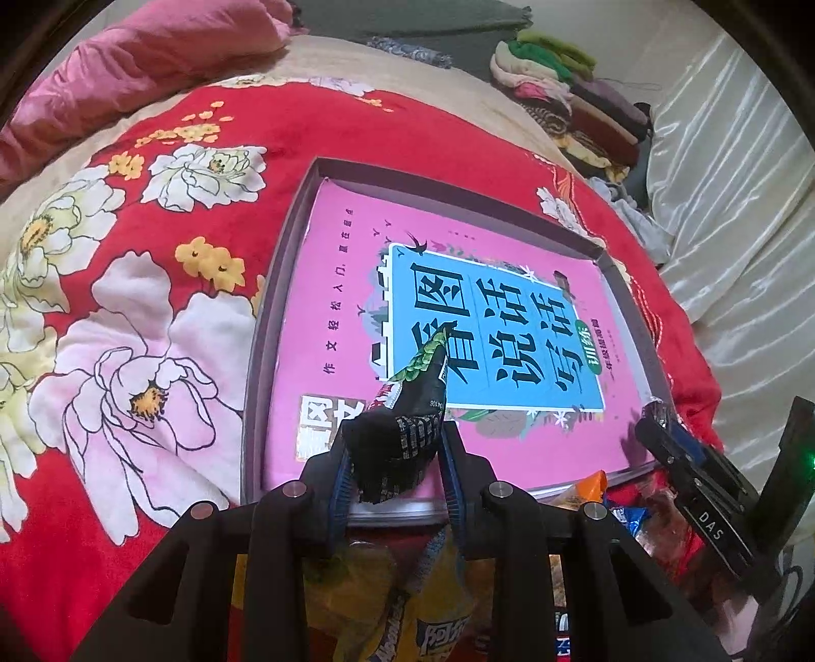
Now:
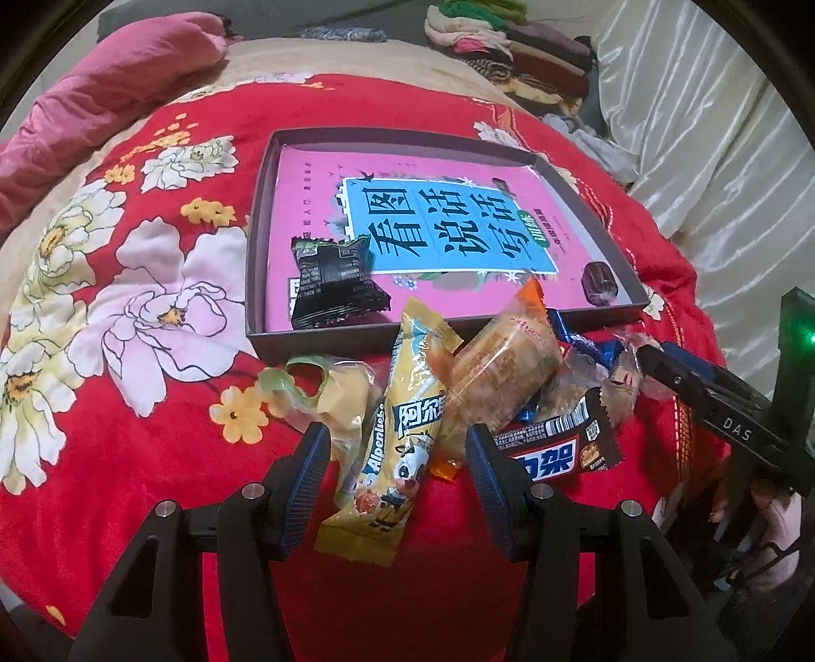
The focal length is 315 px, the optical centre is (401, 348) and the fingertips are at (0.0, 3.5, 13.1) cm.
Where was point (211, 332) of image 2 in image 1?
[194, 444]
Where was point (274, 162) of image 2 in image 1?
[309, 200]
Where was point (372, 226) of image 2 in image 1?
[417, 328]
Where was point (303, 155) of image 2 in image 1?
[346, 197]
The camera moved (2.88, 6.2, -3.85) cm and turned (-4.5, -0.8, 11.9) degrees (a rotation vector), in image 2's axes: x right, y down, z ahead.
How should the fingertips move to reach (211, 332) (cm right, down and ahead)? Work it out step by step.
Same point in image 1: (194, 444)
Lens distortion: too large to triangulate
Depth by eye ≈ 15.9 cm
Right of the camera ≈ -11.0 cm
Down from the camera ≈ -1.0 cm
From the fingertips = (right, down, depth) - fingertips = (-11.0, -1.0, 15.9) - (0.0, 3.5, 13.1) = (-11.0, -4.5, 2.8) cm
Between the fingers? no
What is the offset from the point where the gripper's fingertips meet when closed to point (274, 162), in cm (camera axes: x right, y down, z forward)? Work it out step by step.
Same point in image 1: (309, 200)
Lens distortion: too large to triangulate
Depth by eye ≈ 22.1 cm
Right of the camera ≈ -10.9 cm
Down from the camera ≈ -16.1 cm
From the fingertips = (right, down, depth) - fingertips = (-10.9, -16.1, 22.1) - (0.0, 3.5, 13.1) = (-10.9, -19.6, 9.0) cm
Between the fingers? no
